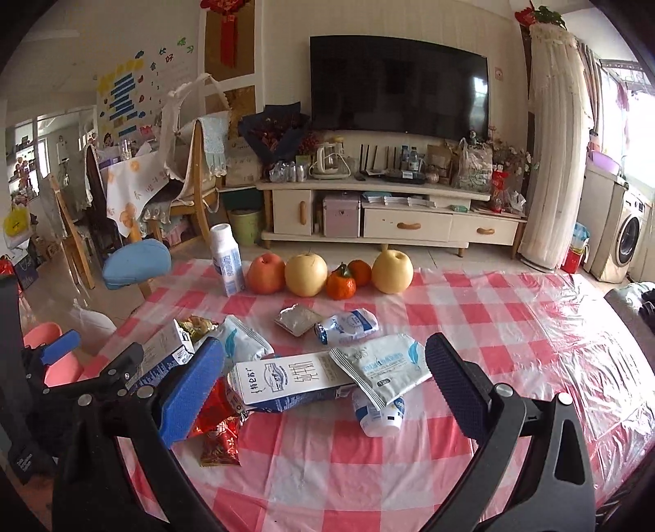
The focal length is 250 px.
* **distance between the spot at x=503, y=334 and the spot at x=214, y=130 (centimetres):** 153
* **distance between the spot at x=195, y=95 and the spot at x=136, y=213 (centimetres):** 94
* **distance between the spot at x=405, y=417 and the spot at x=293, y=127 (centimetres):** 155
* **closer: the spot at x=257, y=439 or the spot at x=503, y=334:** spot at x=257, y=439
* **distance from camera to the spot at x=136, y=213 (centimetres):** 110
* **depth at the spot at x=405, y=417 (centimetres):** 24
